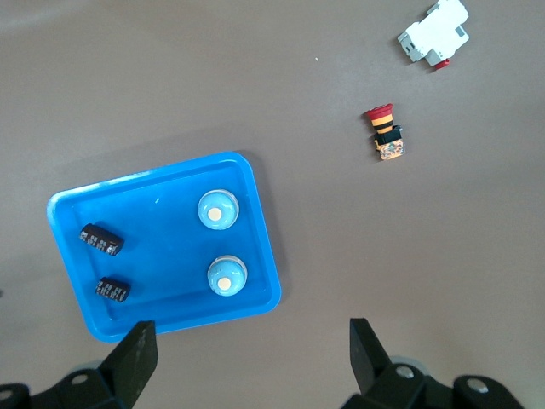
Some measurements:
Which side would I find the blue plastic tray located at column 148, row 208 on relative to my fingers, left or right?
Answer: Left, I think.
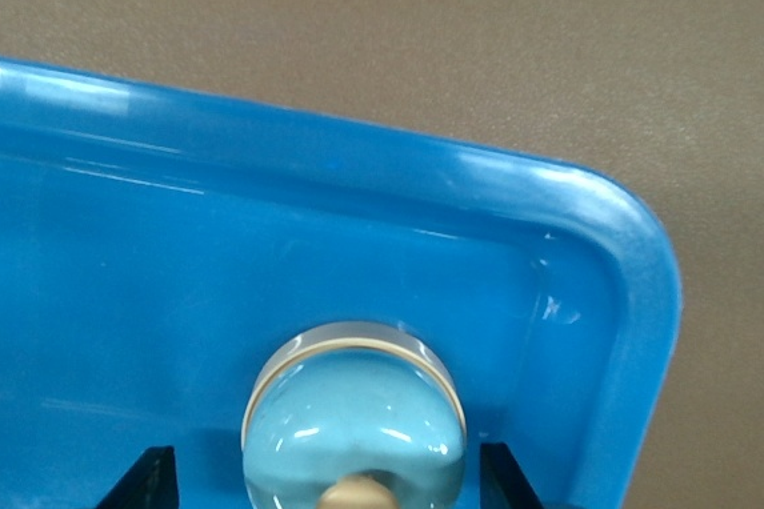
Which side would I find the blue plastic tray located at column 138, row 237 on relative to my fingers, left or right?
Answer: Left, I think.
